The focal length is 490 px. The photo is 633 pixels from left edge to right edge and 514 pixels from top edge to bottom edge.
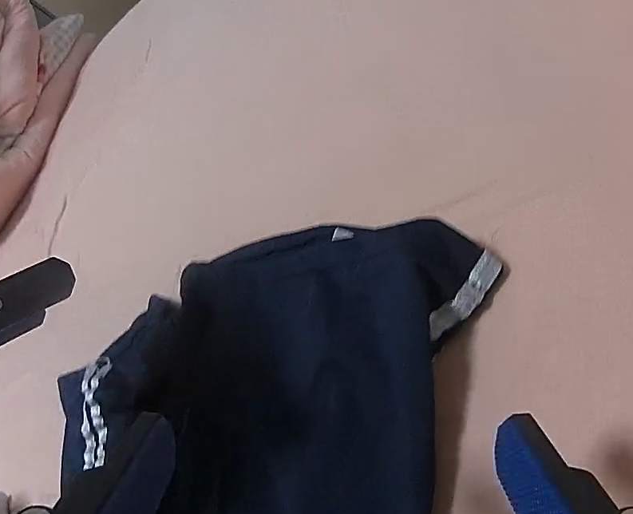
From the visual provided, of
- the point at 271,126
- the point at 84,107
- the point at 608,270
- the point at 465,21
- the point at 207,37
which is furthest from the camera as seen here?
the point at 84,107

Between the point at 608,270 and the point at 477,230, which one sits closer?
the point at 608,270

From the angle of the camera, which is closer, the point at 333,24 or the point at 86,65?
the point at 333,24

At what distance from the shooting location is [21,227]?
0.80 meters

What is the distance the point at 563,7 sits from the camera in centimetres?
24.2

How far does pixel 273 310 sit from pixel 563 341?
142mm

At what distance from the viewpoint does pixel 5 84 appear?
88.4 centimetres

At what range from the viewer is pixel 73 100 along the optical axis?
1.00 meters

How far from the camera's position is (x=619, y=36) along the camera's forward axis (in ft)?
0.69

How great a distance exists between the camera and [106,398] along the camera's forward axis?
1.058 ft

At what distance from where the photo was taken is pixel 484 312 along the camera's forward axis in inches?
7.74

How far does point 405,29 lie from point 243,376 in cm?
26.6

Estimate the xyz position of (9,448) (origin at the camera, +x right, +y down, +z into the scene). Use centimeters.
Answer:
(-36.8, 22.0, 45.5)

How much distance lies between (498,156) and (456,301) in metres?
0.08

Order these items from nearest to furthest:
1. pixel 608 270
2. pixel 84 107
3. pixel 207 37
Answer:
pixel 608 270 → pixel 207 37 → pixel 84 107

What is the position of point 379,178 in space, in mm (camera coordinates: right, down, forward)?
(36, -45, 273)

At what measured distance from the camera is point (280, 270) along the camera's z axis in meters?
0.27

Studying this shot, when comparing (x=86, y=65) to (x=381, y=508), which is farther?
(x=86, y=65)

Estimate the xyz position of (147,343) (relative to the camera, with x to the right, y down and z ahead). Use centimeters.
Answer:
(-11.2, 5.6, 30.3)

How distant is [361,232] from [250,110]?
0.22 meters

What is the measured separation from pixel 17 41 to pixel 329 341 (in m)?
1.19

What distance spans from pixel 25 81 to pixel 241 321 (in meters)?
1.01

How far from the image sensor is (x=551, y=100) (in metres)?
0.22
